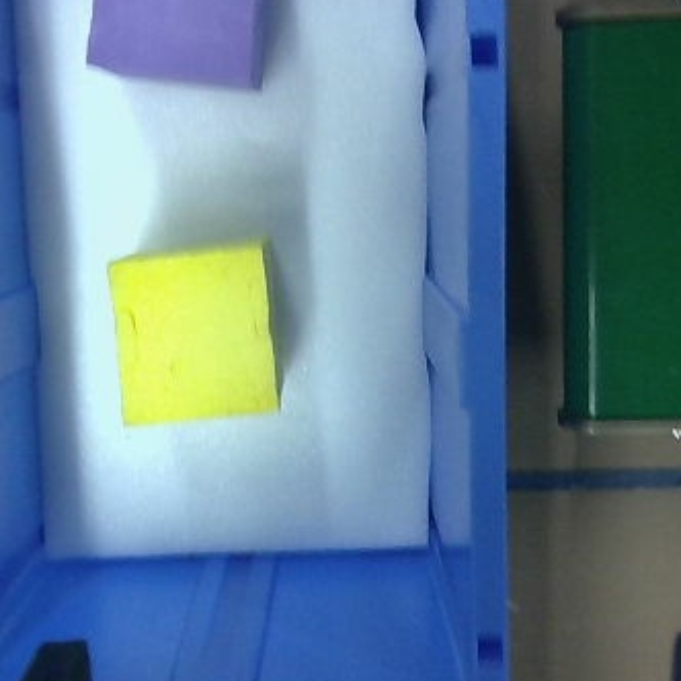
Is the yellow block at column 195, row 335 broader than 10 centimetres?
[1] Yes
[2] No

2

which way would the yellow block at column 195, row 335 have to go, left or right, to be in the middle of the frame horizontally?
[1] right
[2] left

1

